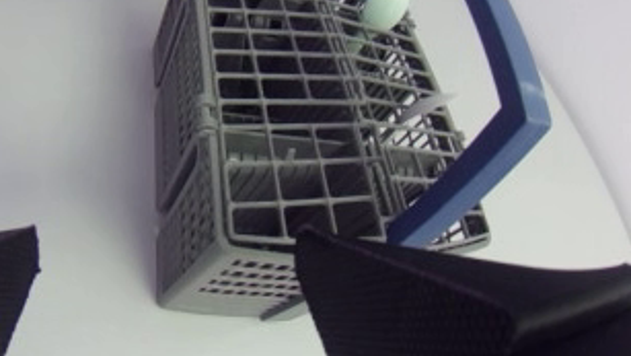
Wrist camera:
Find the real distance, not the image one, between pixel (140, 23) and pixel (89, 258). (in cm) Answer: 20.4 cm
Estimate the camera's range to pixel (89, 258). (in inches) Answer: 9.7 in
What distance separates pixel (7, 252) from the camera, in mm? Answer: 76 mm
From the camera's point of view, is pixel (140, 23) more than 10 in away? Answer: yes
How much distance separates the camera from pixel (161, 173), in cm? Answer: 27.7 cm
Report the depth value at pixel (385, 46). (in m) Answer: 0.270 m
